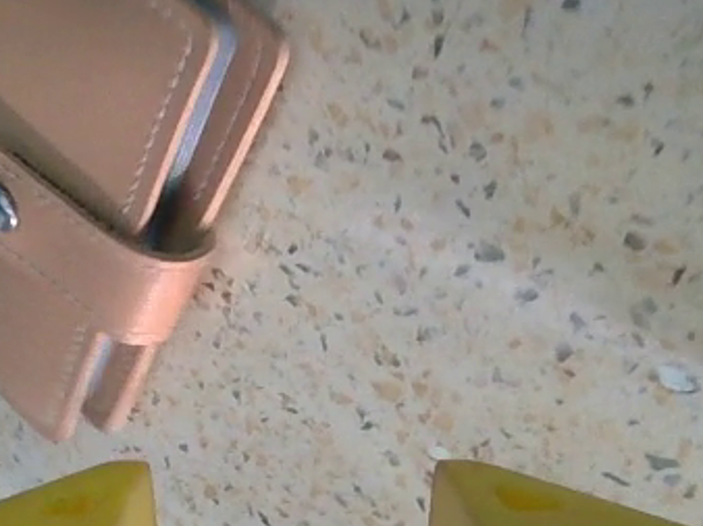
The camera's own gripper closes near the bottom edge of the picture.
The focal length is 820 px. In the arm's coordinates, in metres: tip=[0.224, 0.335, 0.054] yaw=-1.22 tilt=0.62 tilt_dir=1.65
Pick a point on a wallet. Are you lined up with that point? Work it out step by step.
Wallet: pixel (59, 109)
Going straight down, the gripper lands at: (455, 346)
Gap right in the picture: about -0.064 m
Gap up in the picture: about 0.035 m
Picture right, in the arm's axes = (cos(yaw), sin(yaw)) = (cos(-1.22), sin(-1.22)) = (0.344, -0.939)
Picture up, in the arm's axes = (-sin(yaw), cos(yaw)) = (0.939, 0.344)
Move = gap right * picture right + gap up * picture up = -0.064 * (0.344, -0.939) + 0.035 * (0.939, 0.344) = (0.011, 0.072) m
Goal = tip + move = (0.224, 0.335) + (0.011, 0.072) = (0.235, 0.407) m
Distance to move = sqrt(0.011^2 + 0.072^2) = 0.073 m
Lined up (within 0.02 m)? 0.073 >= 0.02, so no
